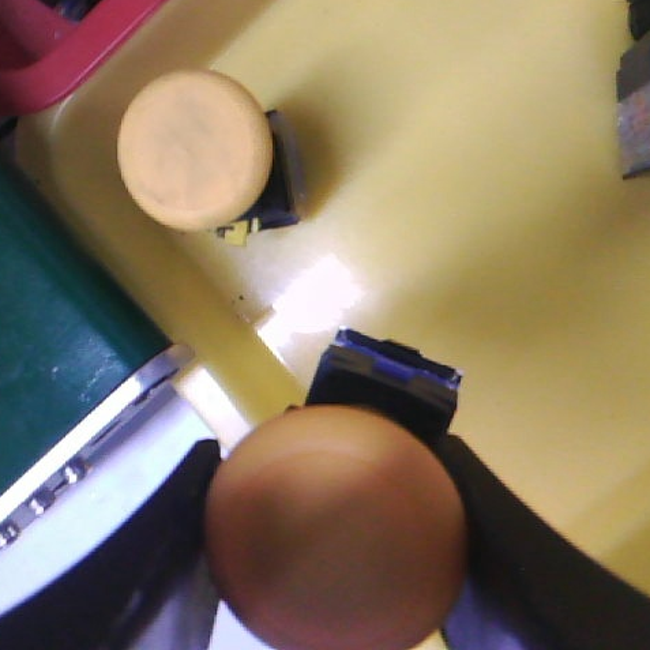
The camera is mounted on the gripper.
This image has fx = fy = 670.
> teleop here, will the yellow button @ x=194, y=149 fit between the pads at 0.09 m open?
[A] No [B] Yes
B
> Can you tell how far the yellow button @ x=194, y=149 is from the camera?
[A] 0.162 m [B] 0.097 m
A
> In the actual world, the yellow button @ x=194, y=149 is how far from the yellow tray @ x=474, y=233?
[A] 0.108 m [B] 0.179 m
A
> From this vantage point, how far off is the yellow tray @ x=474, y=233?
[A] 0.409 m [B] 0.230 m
B
